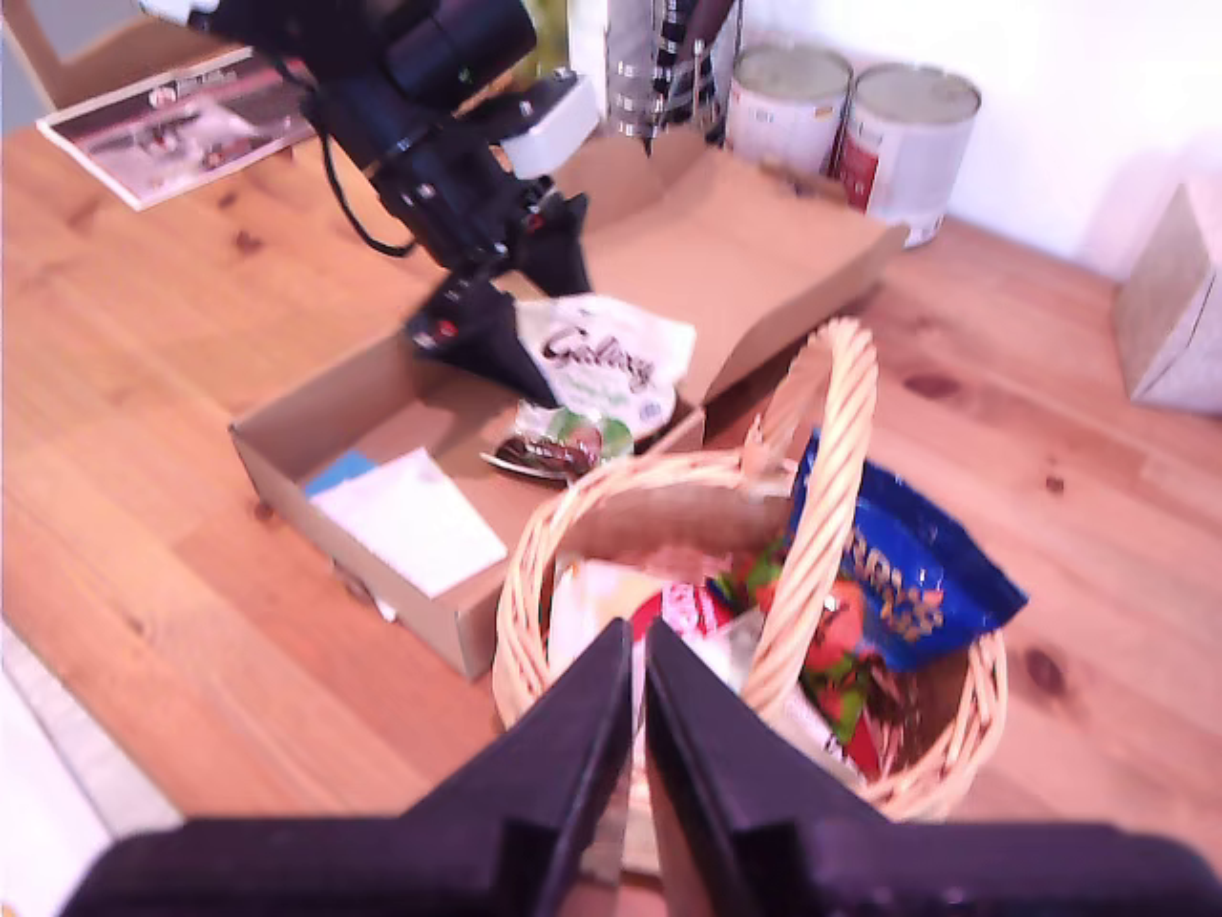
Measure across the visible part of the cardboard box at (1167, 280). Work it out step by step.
Actual size ≈ 14.5 cm
Edge pixels: (1167, 209), (1167, 405)
Size in the image = 405 - 209 = 196 px
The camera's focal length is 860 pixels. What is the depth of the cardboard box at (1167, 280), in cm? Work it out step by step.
Distance = focal length * actual size / size in the image = 860 * 14.5 / 196 = 63.6 cm
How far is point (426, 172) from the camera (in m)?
0.434
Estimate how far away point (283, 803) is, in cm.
42.8
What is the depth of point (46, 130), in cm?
86.4
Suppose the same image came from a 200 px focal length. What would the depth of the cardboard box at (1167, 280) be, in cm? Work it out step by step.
Distance = focal length * actual size / size in the image = 200 * 14.5 / 196 = 14.8 cm
